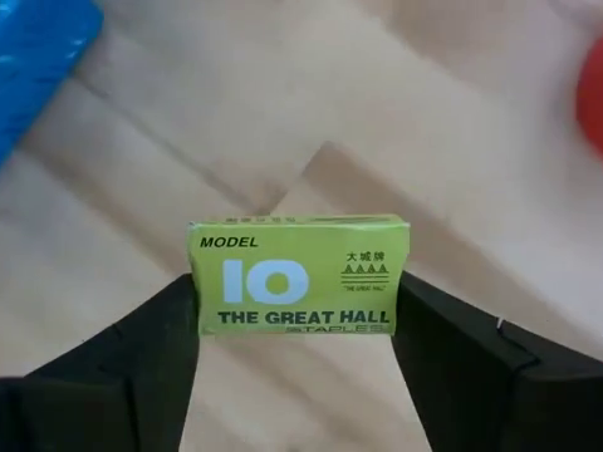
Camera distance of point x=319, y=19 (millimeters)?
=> about 165 mm
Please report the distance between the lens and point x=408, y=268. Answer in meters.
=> about 0.180 m
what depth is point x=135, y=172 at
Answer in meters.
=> about 0.176 m
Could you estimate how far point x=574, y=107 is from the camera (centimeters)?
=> about 15.9 cm
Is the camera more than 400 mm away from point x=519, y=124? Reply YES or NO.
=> NO
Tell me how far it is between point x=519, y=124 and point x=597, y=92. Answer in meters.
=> about 0.026 m
